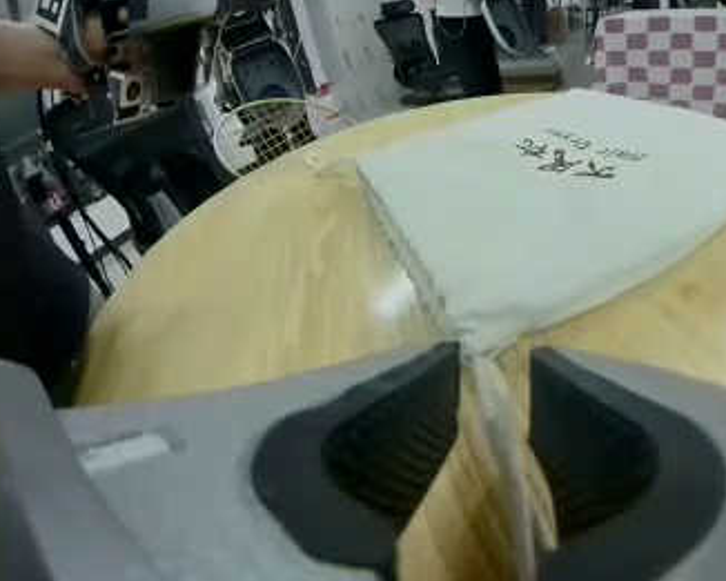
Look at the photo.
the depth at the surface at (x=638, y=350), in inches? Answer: The camera is 4.4 in from the surface at (x=638, y=350).
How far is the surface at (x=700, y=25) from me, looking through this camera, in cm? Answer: Estimated at 49.8 cm.
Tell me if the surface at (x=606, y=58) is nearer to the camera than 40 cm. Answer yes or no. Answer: no
